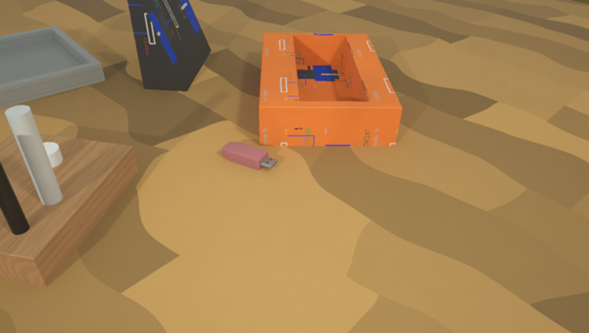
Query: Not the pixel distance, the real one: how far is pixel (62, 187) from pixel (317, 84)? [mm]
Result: 203
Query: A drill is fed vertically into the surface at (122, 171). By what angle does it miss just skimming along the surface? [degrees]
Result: 0
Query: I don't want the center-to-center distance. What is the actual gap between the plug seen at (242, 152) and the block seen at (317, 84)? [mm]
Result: 12
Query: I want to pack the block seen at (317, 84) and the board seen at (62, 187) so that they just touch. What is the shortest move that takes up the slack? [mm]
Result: 74
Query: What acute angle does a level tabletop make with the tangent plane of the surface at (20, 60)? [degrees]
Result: 0
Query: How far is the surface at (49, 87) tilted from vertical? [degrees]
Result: 0
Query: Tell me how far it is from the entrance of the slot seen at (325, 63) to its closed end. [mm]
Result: 26
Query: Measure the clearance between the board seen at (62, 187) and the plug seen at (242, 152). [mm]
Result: 49
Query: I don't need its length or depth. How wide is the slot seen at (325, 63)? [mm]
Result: 43
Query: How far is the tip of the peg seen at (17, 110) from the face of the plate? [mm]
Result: 47
